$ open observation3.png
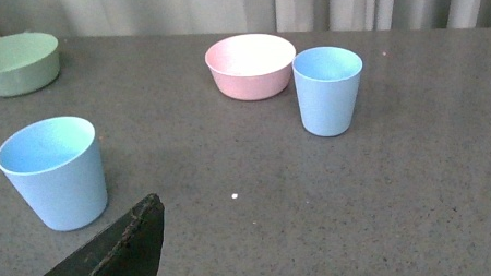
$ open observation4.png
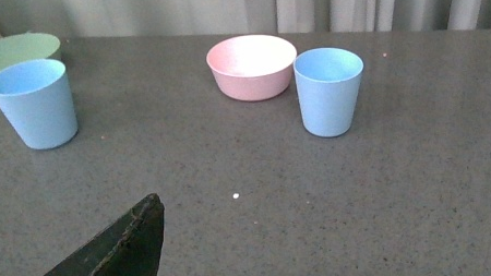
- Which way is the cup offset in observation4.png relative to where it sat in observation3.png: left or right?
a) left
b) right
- b
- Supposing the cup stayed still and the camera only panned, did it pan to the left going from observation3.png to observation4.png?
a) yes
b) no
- a
